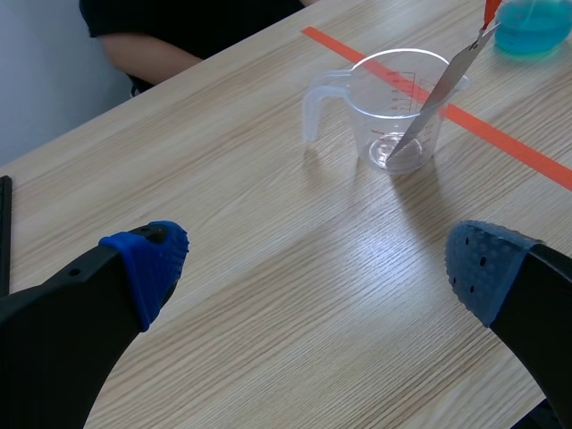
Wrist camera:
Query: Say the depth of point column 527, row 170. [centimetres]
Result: 32 cm
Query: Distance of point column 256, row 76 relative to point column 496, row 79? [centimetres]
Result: 31 cm
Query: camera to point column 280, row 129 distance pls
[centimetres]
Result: 43 cm
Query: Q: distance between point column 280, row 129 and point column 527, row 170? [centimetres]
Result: 26 cm
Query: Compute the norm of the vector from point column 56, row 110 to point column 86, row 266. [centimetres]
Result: 79 cm
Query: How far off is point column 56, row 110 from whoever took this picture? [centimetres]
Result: 70 cm
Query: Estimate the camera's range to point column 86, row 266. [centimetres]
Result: 8 cm
